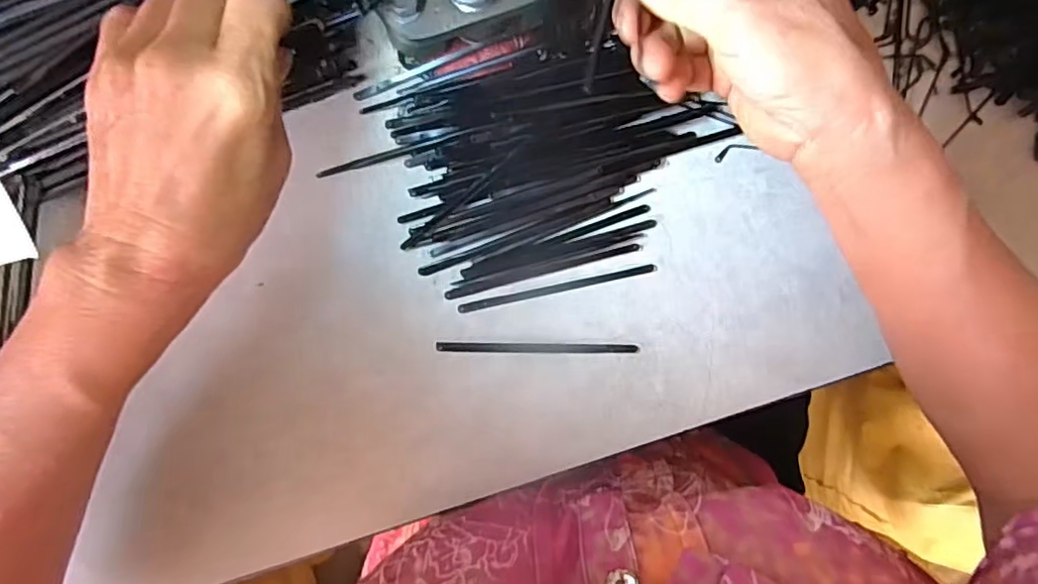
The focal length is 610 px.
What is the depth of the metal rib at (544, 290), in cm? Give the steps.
Opposite edges: (457, 310), (655, 267)
True span ≈ 10.2 cm
Span in the image = √((655 − 457)² + (310 − 267)²) = 203 px
Distance from the camera = focal length × true span ÷ span in the image = 610 × 10.2 ÷ 203 = 30.7 cm
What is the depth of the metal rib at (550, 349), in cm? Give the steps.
Opposite edges: (435, 348), (640, 348)
True span ≈ 10.3 cm
Span in the image = 640 − 435 = 205 px
Distance from the camera = focal length × true span ÷ span in the image = 610 × 10.3 ÷ 205 = 30.6 cm
